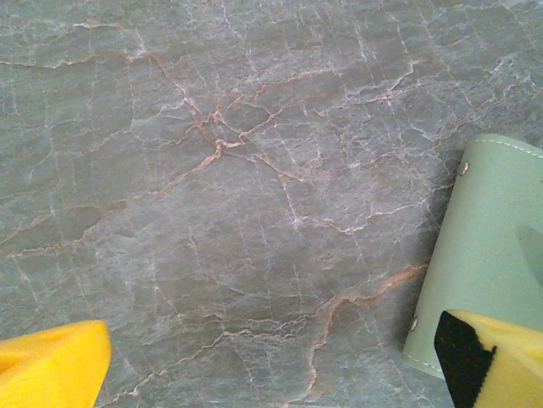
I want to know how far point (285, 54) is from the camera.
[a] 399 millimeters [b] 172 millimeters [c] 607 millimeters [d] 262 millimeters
[b]

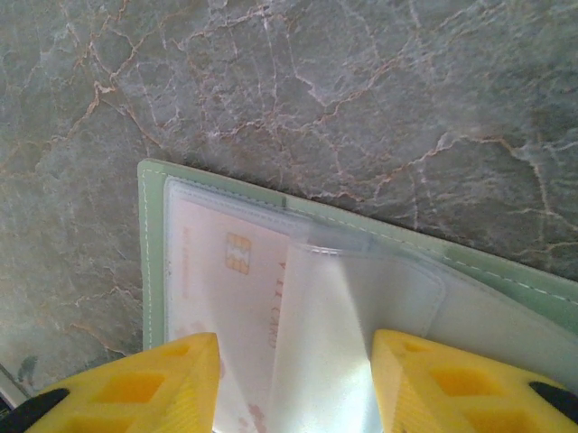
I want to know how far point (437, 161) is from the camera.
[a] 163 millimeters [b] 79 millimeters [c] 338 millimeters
[b]

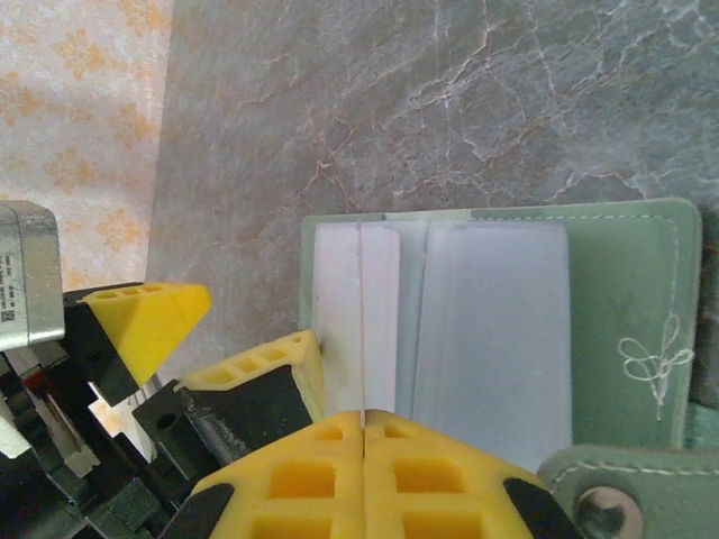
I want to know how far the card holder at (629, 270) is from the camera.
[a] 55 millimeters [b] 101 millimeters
[b]

